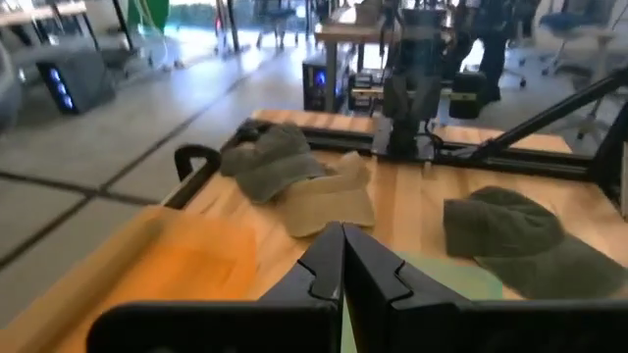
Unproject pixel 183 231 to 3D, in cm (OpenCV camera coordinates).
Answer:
(-19.4, 7.7, 46.3)

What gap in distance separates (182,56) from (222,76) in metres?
0.988

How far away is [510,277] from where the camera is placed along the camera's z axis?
0.415m

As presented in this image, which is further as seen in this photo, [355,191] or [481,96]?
[355,191]

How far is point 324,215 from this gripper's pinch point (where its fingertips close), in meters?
0.376

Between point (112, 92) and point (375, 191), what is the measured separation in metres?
3.514

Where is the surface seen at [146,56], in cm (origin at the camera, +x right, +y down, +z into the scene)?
(-214.5, -155.9, 398.2)

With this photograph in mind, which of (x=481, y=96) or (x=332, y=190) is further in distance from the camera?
(x=332, y=190)

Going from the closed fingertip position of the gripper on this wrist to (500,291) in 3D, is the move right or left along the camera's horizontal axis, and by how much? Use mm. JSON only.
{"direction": "right", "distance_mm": 188}

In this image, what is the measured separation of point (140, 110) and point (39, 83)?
1476 mm

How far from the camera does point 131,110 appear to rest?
2.923 m

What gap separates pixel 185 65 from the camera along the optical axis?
12.827ft

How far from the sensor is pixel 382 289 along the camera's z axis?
63 mm

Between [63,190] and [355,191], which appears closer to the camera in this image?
[355,191]

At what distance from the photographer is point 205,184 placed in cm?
61.1

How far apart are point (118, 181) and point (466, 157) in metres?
2.100

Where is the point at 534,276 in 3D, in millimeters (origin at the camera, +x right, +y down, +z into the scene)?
(280, 124, 403)

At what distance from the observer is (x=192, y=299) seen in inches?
16.03

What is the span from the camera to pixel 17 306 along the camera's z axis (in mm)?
1317

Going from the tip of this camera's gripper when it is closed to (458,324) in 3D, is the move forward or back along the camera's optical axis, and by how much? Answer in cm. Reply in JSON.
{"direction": "back", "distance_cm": 7.2}

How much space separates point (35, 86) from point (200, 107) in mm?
1988

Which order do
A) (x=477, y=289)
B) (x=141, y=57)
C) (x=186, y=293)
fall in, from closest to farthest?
(x=477, y=289)
(x=186, y=293)
(x=141, y=57)

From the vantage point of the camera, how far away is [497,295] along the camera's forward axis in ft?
1.127

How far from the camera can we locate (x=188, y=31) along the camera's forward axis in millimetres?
4526

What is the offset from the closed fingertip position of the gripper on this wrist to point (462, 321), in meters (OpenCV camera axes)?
(0.007, -0.003, -0.073)

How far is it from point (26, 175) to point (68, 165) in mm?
243

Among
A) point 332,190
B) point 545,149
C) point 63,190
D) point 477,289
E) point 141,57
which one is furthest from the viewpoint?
point 141,57
